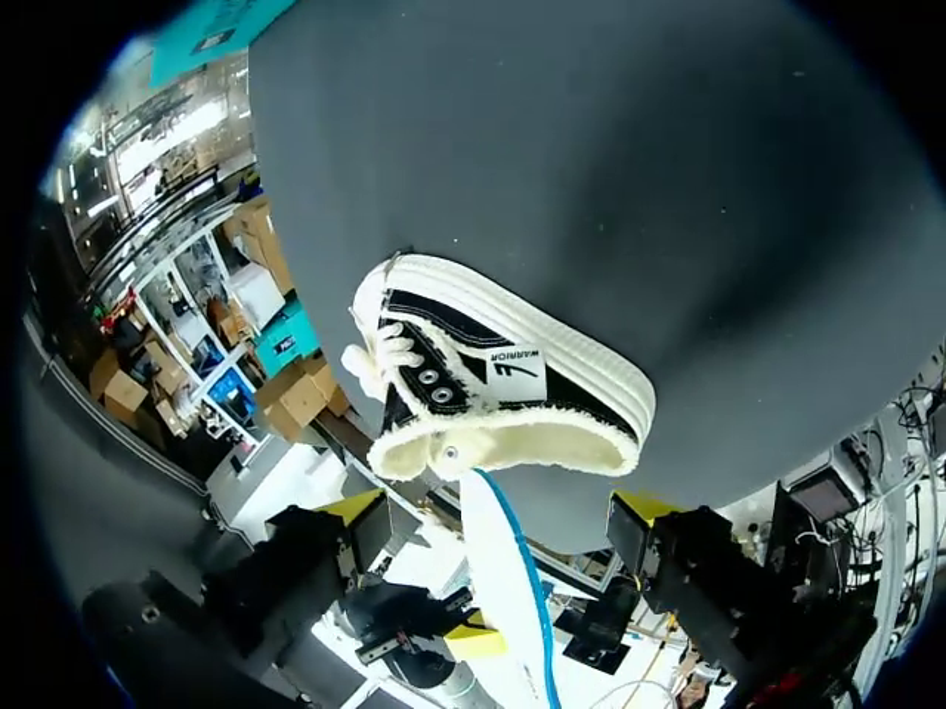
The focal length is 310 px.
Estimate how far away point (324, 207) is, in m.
0.258
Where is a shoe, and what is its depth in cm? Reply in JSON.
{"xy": [495, 377], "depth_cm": 17.7}
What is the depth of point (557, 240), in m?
0.158
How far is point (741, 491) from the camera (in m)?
0.189
